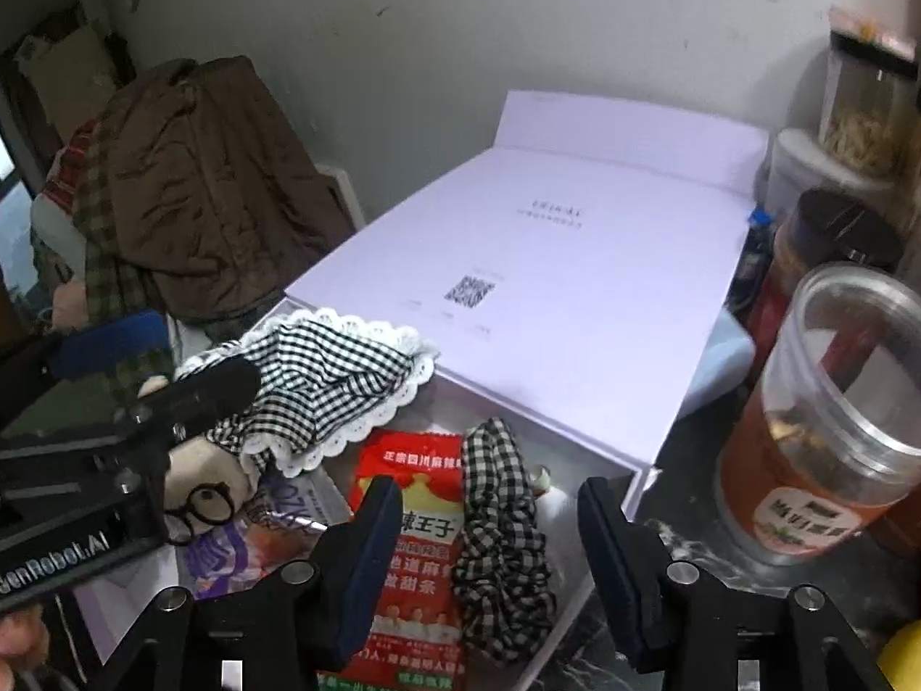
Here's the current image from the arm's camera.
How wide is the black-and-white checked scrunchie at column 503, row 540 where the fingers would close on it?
28mm
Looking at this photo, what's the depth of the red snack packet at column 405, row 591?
141mm
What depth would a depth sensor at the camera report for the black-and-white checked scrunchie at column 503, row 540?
141mm
